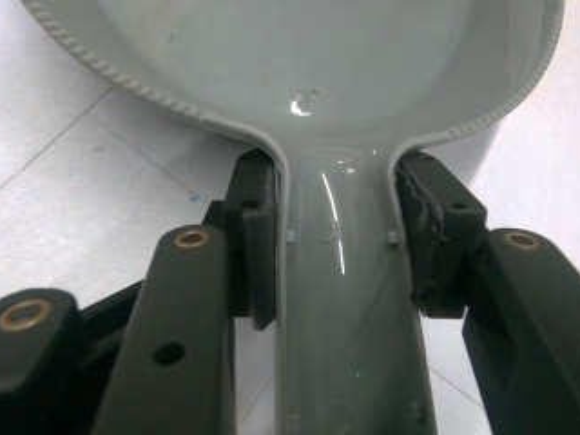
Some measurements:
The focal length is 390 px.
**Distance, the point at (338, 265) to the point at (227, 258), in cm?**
2.8 centimeters.

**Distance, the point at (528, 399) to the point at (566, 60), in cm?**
16.6 centimeters.

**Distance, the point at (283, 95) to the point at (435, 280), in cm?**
7.8 centimeters.

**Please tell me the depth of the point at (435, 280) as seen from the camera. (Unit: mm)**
83 millimeters.

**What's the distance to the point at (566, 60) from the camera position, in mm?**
163 millimeters.

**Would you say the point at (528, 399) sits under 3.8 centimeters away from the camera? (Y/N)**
N.

